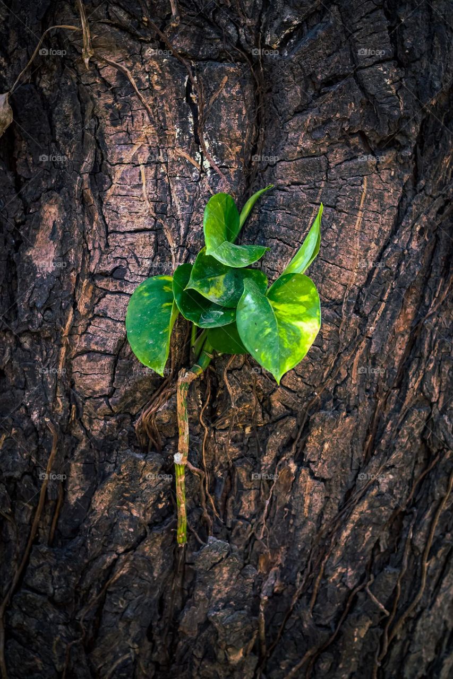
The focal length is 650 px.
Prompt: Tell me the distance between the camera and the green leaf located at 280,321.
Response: 0.460 meters.

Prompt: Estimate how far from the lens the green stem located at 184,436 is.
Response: 0.539 meters.

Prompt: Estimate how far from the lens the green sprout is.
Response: 0.493 meters.

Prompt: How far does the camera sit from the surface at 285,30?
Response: 0.531 meters.

